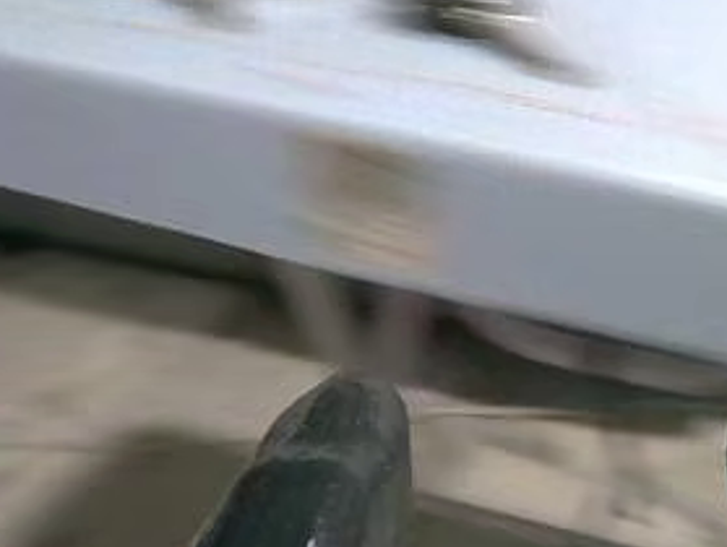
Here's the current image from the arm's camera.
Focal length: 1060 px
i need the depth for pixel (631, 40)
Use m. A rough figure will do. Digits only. 0.31
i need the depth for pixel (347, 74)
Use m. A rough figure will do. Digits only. 0.28
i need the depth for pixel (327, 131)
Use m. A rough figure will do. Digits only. 0.26
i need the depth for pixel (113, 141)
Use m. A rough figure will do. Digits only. 0.29
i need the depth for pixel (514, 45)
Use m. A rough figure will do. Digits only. 0.30
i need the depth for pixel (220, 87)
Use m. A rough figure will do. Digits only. 0.27
